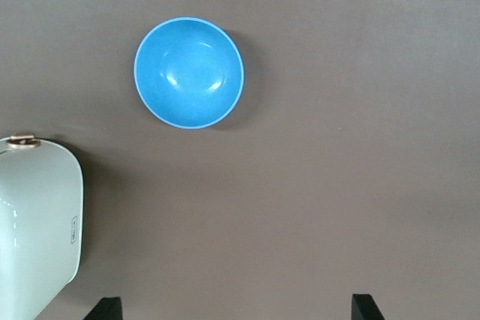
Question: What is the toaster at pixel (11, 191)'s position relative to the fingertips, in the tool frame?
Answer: The move that takes the tool tip to the toaster, in its own frame, is 26.2cm left, 0.2cm up and 25.0cm forward.

